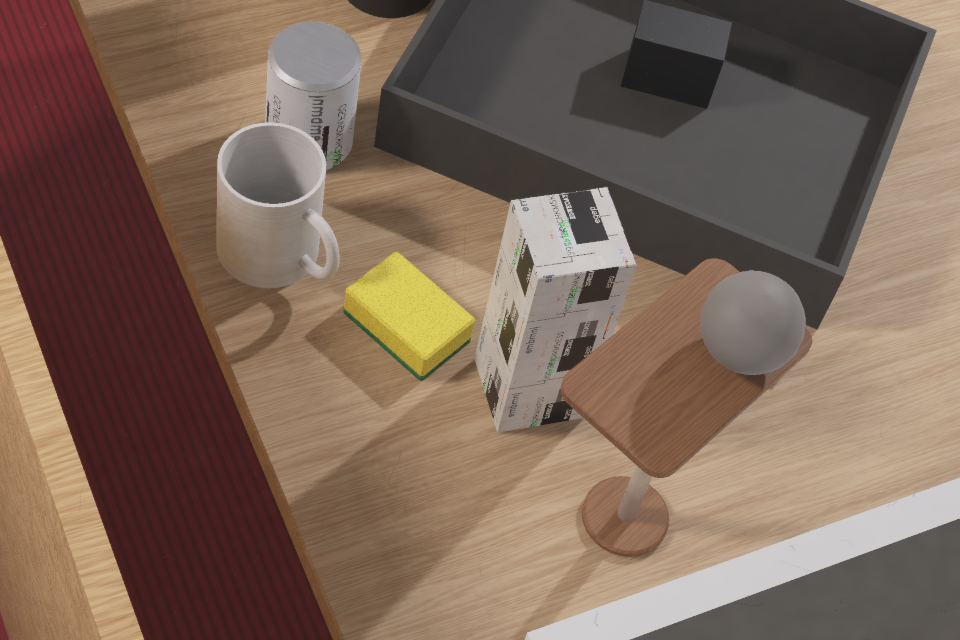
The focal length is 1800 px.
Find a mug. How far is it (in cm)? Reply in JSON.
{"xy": [272, 230], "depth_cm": 136.3}
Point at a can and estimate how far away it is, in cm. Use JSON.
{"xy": [315, 85], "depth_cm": 140.7}
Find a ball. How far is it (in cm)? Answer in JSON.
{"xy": [752, 322], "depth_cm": 111.9}
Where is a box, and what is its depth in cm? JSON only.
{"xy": [550, 302], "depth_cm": 123.9}
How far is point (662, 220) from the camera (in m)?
1.446
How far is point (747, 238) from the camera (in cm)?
142.2
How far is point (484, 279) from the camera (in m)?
1.458
